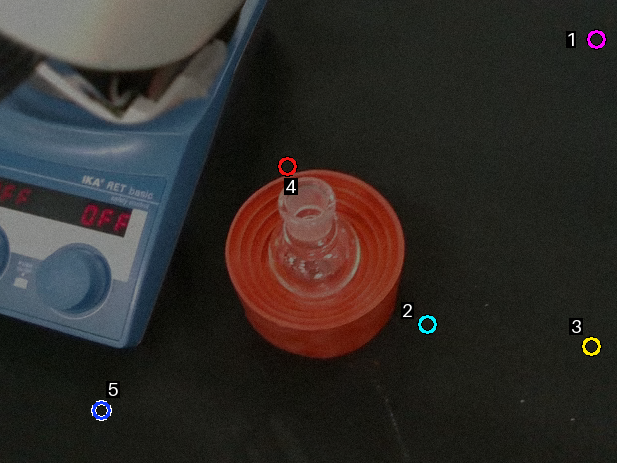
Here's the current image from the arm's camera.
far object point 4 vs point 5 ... Point 4.
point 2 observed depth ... 342 mm.
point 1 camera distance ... 435 mm.
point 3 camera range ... 331 mm.
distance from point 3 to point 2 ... 88 mm.
